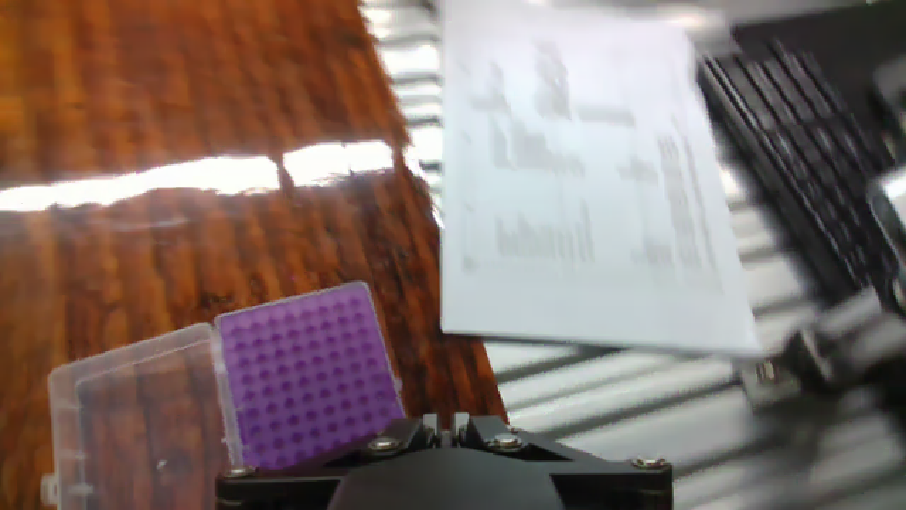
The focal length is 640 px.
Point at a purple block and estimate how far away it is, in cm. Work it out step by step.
Pixel: (309, 374)
Opposite edges: (232, 396), (387, 356)
Size in pixels = √((387 − 232)² + (396 − 356)²) = 160 px
Actual size ≈ 8.0 cm
Depth = focal length × actual size ÷ size in pixels = 640 × 8.0 ÷ 160 = 32.0 cm
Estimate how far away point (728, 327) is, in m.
0.44
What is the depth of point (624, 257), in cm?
45.0
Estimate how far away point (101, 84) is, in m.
0.45
